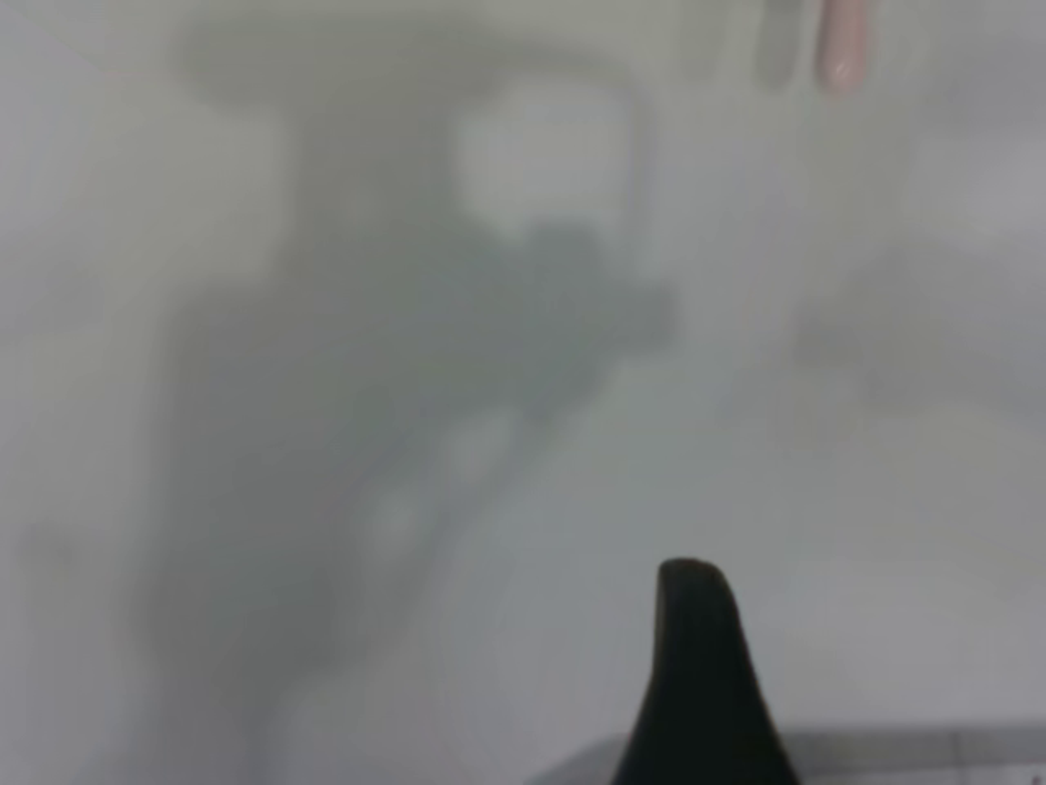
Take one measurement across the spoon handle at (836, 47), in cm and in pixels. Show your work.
True size ≈ 1.7 cm
Edges: (818, 47), (868, 47)
Apparent size = 868 − 818 = 50 px
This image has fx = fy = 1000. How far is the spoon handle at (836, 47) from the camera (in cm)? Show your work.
Distance from the camera = focal length × true size ÷ apparent size = 1000 × 1.7 ÷ 50 = 34.0 cm
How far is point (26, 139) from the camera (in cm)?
30.9
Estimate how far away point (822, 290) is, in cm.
35.3
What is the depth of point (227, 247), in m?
0.324
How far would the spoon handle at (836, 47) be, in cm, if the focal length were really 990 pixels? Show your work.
Distance from the camera = focal length × true size ÷ apparent size = 990 × 1.7 ÷ 50 = 33.7 cm
